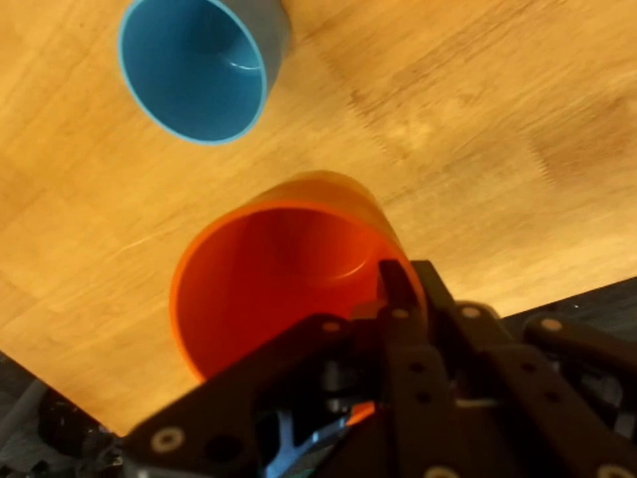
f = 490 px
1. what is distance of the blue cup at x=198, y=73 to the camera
The blue cup at x=198, y=73 sits about 0.301 meters away.
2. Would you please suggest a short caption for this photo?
Robot gripper with two cups on a table
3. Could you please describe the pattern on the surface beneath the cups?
Wood grain
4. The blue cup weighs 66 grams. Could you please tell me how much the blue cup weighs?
66 grams
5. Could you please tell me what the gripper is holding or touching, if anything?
The orange cup
